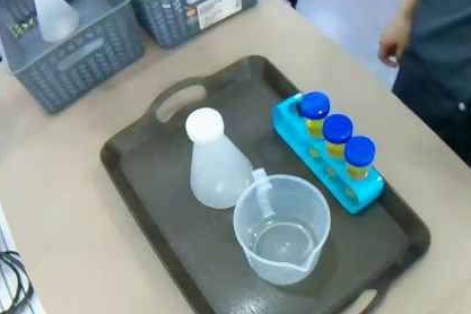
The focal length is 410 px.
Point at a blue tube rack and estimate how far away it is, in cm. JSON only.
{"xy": [355, 194], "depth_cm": 48.2}
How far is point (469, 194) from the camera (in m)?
0.543
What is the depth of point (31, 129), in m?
0.583
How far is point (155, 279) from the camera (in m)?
0.496
